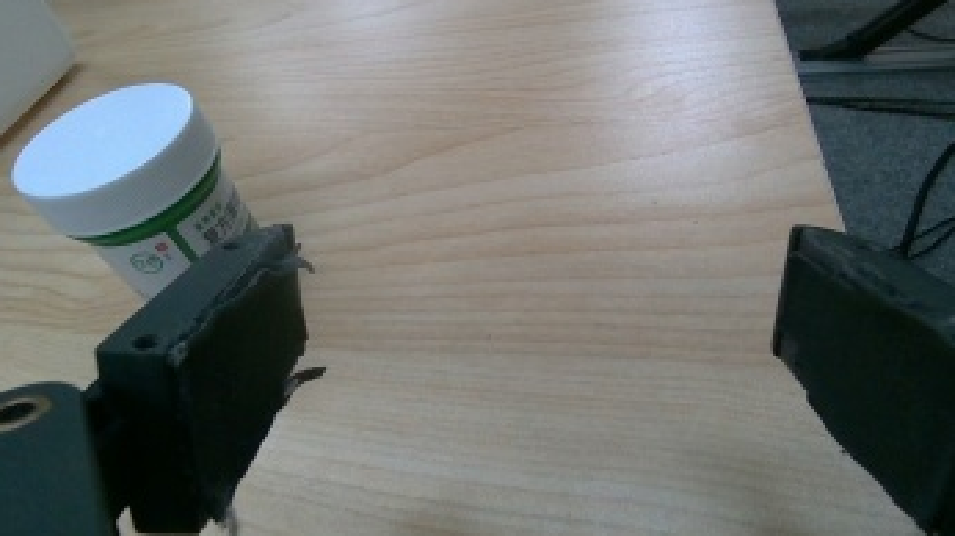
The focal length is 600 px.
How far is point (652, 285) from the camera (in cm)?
14.4
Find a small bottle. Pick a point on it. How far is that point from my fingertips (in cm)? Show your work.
Where the fingertips would meet: at (537, 258), depth ≈ 11.2 cm
Small bottle: at (120, 175), depth ≈ 12.0 cm
Ahead = object depth - fingertip depth = 12.0 - 11.2 = 0.8 cm
Right of the fingertips ≈ -8.3 cm
Down from the fingertips ≈ -1.6 cm
Total distance = √(ahead² + right² + down²) = √(0.8² + (-8.3)² + (-1.6)²) = 8.5 cm
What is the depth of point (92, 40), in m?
0.31
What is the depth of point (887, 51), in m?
1.11
